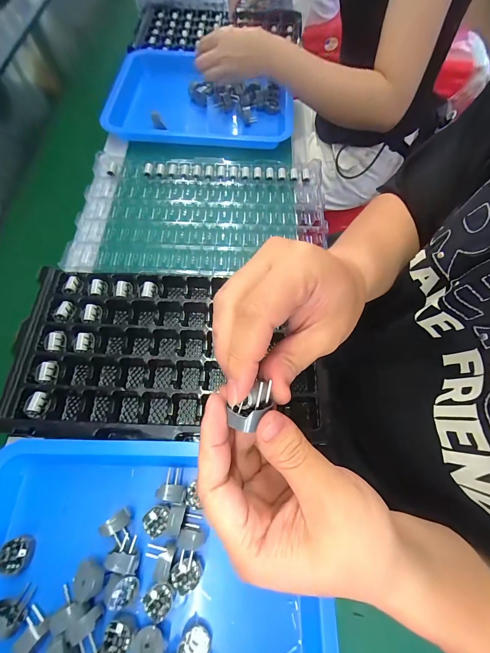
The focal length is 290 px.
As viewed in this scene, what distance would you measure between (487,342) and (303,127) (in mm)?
799

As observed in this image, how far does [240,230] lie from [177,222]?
3.77 inches

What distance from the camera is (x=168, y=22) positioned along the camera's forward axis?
0.656 metres

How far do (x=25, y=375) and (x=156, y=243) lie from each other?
9.15 inches

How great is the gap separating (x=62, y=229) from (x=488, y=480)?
206.6 cm

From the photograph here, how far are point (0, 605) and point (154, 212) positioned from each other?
1.536 feet

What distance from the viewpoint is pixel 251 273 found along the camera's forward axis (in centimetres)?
16.6

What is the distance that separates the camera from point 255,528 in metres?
0.147

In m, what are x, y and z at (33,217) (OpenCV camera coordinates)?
(-1.149, -0.592, 1.543)

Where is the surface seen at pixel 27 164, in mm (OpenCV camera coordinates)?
(-999, -744, 1305)

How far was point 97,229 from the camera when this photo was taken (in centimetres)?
41.8

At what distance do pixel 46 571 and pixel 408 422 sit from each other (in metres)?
0.373

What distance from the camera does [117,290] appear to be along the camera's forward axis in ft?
1.228

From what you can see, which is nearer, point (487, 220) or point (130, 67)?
point (487, 220)

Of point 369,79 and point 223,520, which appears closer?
point 223,520

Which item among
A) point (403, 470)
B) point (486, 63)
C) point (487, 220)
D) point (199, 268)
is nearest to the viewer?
point (487, 220)

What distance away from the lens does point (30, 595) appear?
260 millimetres

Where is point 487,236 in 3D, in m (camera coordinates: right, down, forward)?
(0.175, -0.065, 0.207)

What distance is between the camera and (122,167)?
48.3 centimetres

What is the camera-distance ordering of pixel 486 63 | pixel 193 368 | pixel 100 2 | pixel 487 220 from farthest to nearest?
pixel 486 63
pixel 100 2
pixel 193 368
pixel 487 220

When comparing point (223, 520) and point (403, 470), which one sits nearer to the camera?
point (223, 520)

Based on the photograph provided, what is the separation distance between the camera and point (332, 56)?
1264mm

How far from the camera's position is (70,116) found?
1.243 metres
